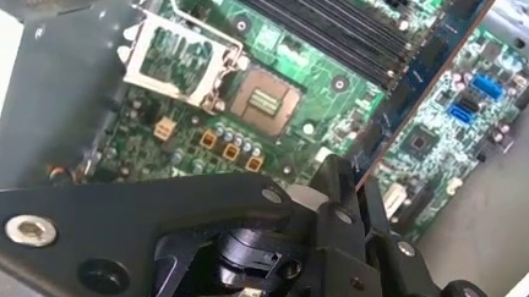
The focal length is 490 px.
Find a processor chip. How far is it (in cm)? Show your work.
Position in the image: (266, 99)
Edge pixels: (240, 87), (290, 115)
Size in the image = sqrt((290 - 240)^2 + (115 - 87)^2) = 57 px
True size: about 3.9 cm
Depth = focal length * true size / size in the image = 490 * 3.9 / 57 = 33.5 cm
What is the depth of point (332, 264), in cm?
9.3
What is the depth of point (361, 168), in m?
0.150
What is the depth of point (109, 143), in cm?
35.6
